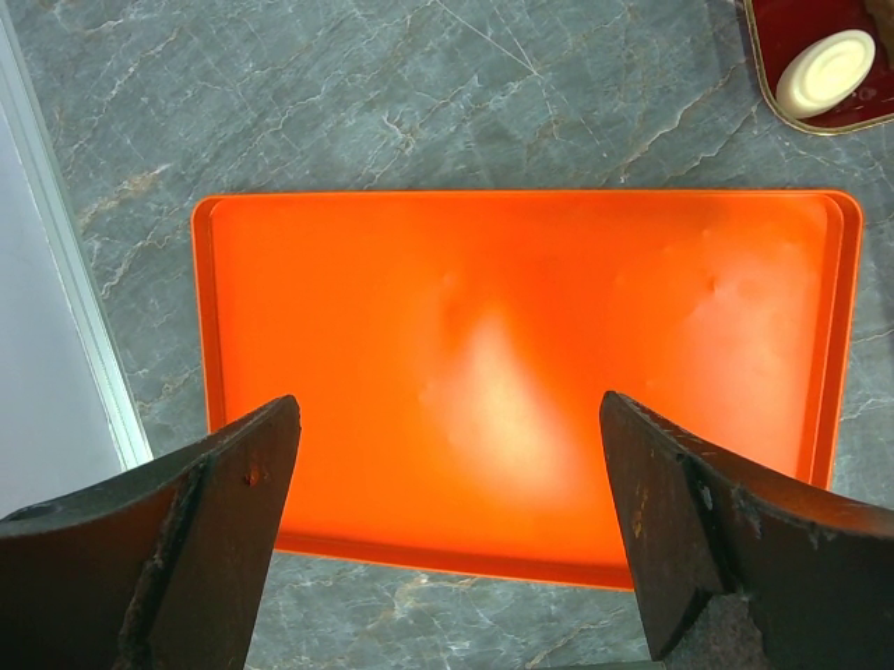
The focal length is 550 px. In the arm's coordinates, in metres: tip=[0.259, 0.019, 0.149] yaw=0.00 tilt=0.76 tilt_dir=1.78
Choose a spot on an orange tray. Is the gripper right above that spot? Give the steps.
Orange tray: pixel (449, 334)
Spot straight below the gripper: (505, 337)
Error right in the image ≈ -0.030 m
Error up in the image ≈ 0.001 m
Image right, in the arm's axes = (cos(yaw), sin(yaw)) = (cos(0.00), sin(0.00)) = (1.000, 0.000)
Image up, in the arm's axes = (-sin(yaw), cos(yaw)) = (0.000, 1.000)
Move = error right * image right + error up * image up = -0.030 * (1.000, 0.000) + 0.001 * (0.000, 1.000) = (-0.030, 0.001) m
New position = tip + move = (0.259, 0.019) + (-0.030, 0.001) = (0.229, 0.020) m
Distance to move = sqrt((-0.030)^2 + 0.001^2) = 0.030 m
Lined up (within 0.02 m)? 0.030 >= 0.02, so no
